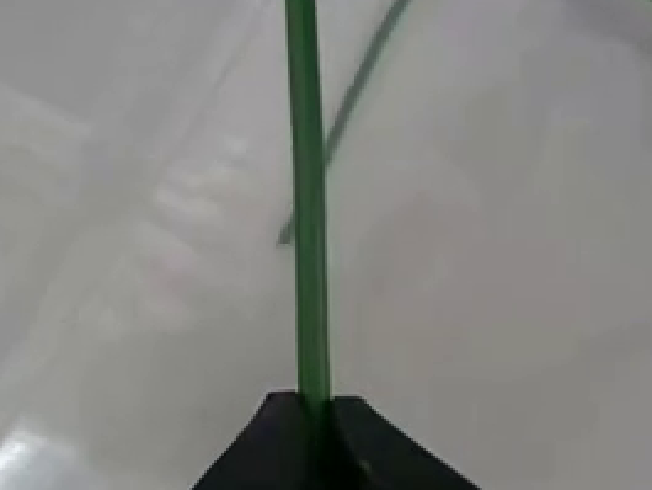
Q1. What is the depth value of the spot at pixel [503, 341] (inches)? A rough figure will do. Number only.
A1. 12

Q2. At what distance from the camera does the spot at pixel [151, 232] appear (inches)? A rough figure will do. Number only.
A2. 11

Q3. How far away from the viewer does the spot at pixel [190, 272] sit (inches)? A rough figure will do. Number only.
A3. 11

Q4. Find the depth of the spot at pixel [284, 385]. Use inches. A rough figure will do. Number only.
A4. 10

Q5. How far is the spot at pixel [151, 232] from the spot at pixel [284, 385] (inches)? A rough figure will do. Number only.
A5. 3

Q6. distance the spot at pixel [271, 146] and the spot at pixel [503, 341]
Use inches. A rough figure will do. Number only.
A6. 4

Q7. Looking at this photo, what's the depth of the spot at pixel [510, 299] (inches)? A rough figure will do. Number only.
A7. 12

Q8. The spot at pixel [414, 373] is how far from the camera (inches)? A rough figure will do. Number only.
A8. 11

